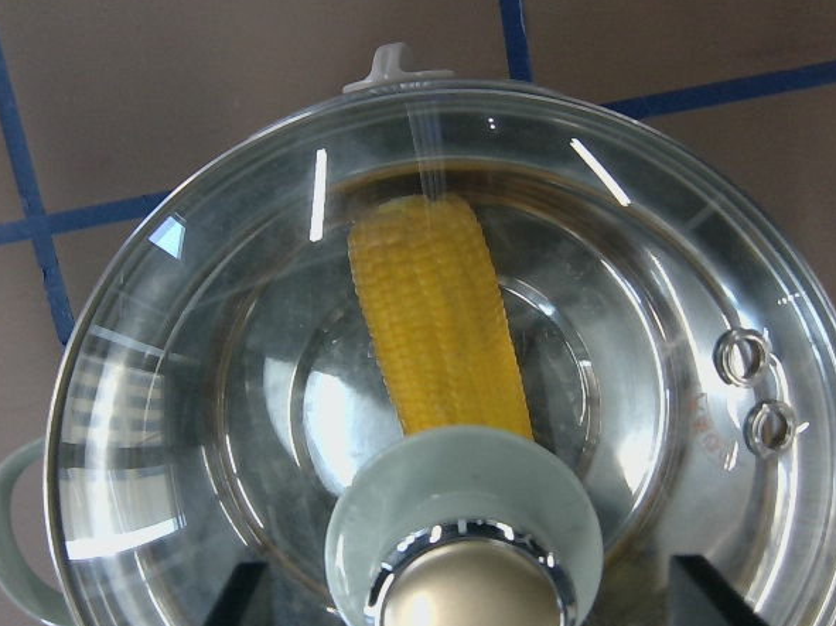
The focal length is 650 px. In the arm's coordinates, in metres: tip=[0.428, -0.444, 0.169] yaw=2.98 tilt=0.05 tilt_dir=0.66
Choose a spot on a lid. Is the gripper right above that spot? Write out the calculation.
Lid: at (222, 407)
Spot straight below the gripper: (465, 571)
Error right in the picture ≈ -0.088 m
Error up in the picture ≈ 0.019 m
Picture right, in the arm's axes = (cos(yaw), sin(yaw)) = (cos(2.98), sin(2.98)) = (-0.987, 0.161)
Picture up, in the arm's axes = (-sin(yaw), cos(yaw)) = (-0.161, -0.987)
Move = error right * picture right + error up * picture up = -0.088 * (-0.987, 0.161) + 0.019 * (-0.161, -0.987) = (0.084, -0.033) m
New position = tip + move = (0.428, -0.444) + (0.084, -0.033) = (0.512, -0.477) m
Length of the move = sqrt(0.084^2 + (-0.033)^2) = 0.090 m
Lined up (within 0.02 m)? 0.090 >= 0.02, so no
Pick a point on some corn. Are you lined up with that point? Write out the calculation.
Corn: at (423, 273)
Spot straight below the gripper: (465, 571)
Error right in the picture ≈ -0.010 m
Error up in the picture ≈ 0.069 m
Picture right, in the arm's axes = (cos(yaw), sin(yaw)) = (cos(2.98), sin(2.98)) = (-0.987, 0.161)
Picture up, in the arm's axes = (-sin(yaw), cos(yaw)) = (-0.161, -0.987)
Move = error right * picture right + error up * picture up = -0.010 * (-0.987, 0.161) + 0.069 * (-0.161, -0.987) = (-0.001, -0.070) m
New position = tip + move = (0.428, -0.444) + (-0.001, -0.070) = (0.427, -0.514) m
Length of the move = sqrt((-0.001)^2 + (-0.070)^2) = 0.070 m
Lined up (within 0.02 m)? 0.070 >= 0.02, so no
